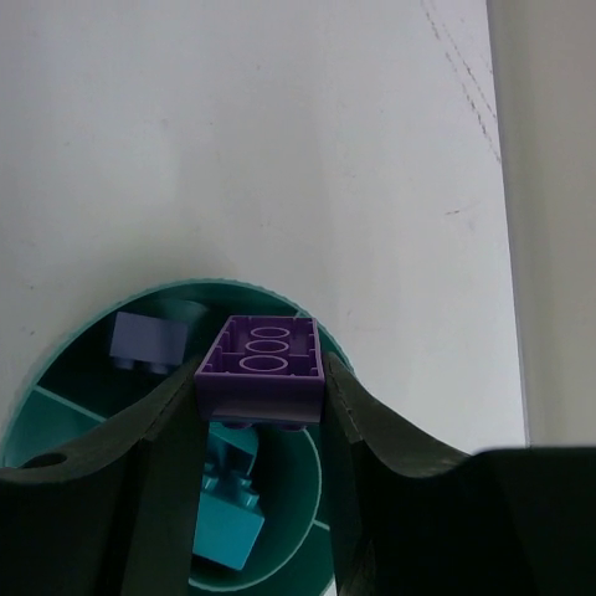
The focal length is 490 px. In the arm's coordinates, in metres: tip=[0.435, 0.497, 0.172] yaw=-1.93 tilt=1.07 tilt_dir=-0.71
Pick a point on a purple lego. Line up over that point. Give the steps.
Purple lego: pixel (258, 360)
Where the gripper would land: (264, 365)
Gap right in the image ≈ -0.005 m
Gap up in the image ≈ 0.001 m
Image right, in the arm's axes = (cos(yaw), sin(yaw)) = (cos(-1.93), sin(-1.93)) = (-0.352, -0.936)
Image up, in the arm's axes = (-sin(yaw), cos(yaw)) = (0.936, -0.352)
Move = gap right · image right + gap up · image up = -0.005 · (-0.352, -0.936) + 0.001 · (0.936, -0.352) = (0.003, 0.004) m
New position = tip + move = (0.435, 0.497) + (0.003, 0.004) = (0.438, 0.501) m
Distance to move = √(0.003² + 0.004²) = 0.005 m
Lined up already (within 0.02 m)? 0.005 < 0.02, so yes
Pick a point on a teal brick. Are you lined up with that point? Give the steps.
Teal brick: pixel (225, 515)
Where the gripper would land: (264, 365)
Gap right in the image ≈ -0.002 m
Gap up in the image ≈ -0.051 m
Image right, in the arm's axes = (cos(yaw), sin(yaw)) = (cos(-1.93), sin(-1.93)) = (-0.352, -0.936)
Image up, in the arm's axes = (-sin(yaw), cos(yaw)) = (0.936, -0.352)
Move = gap right · image right + gap up · image up = -0.002 · (-0.352, -0.936) + (-0.051) · (0.936, -0.352) = (-0.047, 0.020) m
New position = tip + move = (0.435, 0.497) + (-0.047, 0.020) = (0.388, 0.517) m
Distance to move = √((-0.047)² + 0.020²) = 0.051 m
Lined up (within 0.02 m)? 0.051 ≥ 0.02, so no
